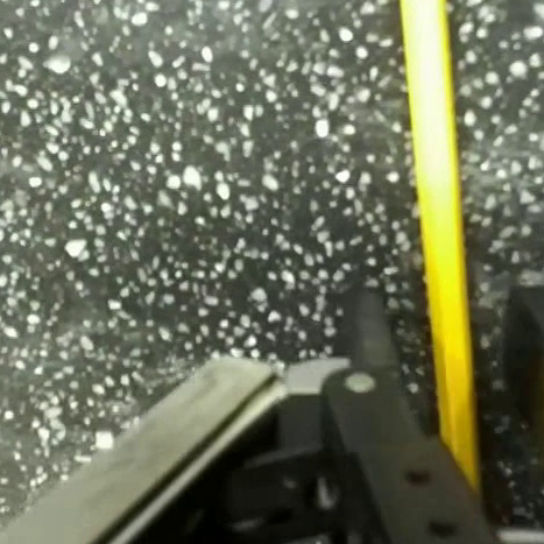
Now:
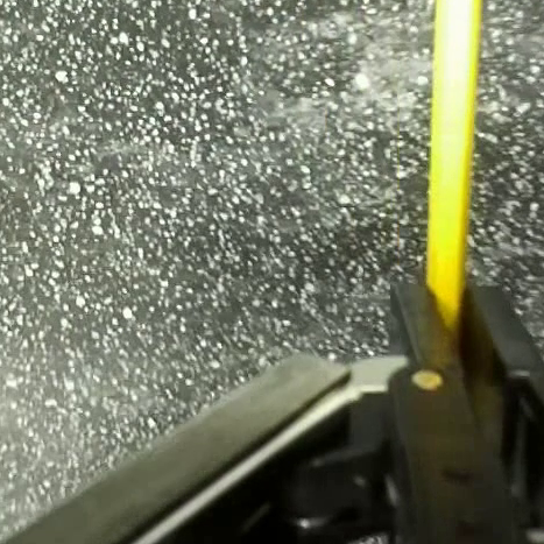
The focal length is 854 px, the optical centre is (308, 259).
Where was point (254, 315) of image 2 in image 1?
out of view
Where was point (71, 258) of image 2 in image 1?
out of view
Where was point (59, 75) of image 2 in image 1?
[69, 246]
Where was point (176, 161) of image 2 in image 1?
hidden
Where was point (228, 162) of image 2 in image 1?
hidden
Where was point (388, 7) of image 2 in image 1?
out of view
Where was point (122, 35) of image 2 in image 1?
[186, 171]
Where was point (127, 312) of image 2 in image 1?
out of view
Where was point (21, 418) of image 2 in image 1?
out of view
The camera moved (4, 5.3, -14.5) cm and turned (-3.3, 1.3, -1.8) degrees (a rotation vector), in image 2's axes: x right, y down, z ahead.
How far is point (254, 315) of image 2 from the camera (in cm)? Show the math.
In image 1: out of view, so can't triangulate
Depth: about 34.6 cm
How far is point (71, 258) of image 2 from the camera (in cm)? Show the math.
In image 1: out of view, so can't triangulate
Depth: about 33.5 cm
